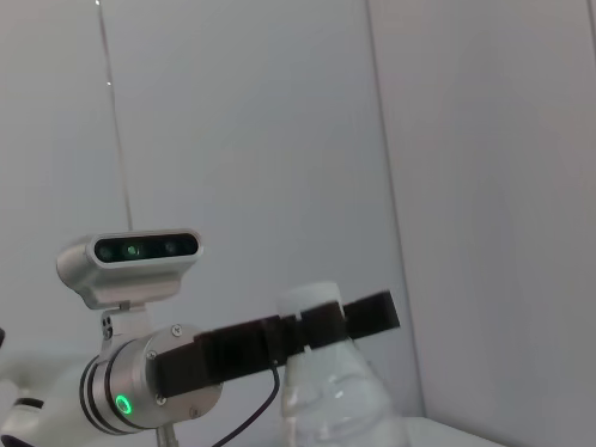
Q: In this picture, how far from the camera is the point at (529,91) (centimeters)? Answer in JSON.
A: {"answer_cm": 72.7}
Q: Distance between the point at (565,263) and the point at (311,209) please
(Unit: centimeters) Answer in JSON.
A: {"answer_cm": 35.5}
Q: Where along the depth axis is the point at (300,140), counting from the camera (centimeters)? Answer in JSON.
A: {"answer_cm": 96.5}
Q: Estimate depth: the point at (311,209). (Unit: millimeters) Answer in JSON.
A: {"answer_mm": 968}
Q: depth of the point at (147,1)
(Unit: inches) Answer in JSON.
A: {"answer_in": 35.1}
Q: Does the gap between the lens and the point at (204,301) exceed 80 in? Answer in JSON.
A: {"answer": false}
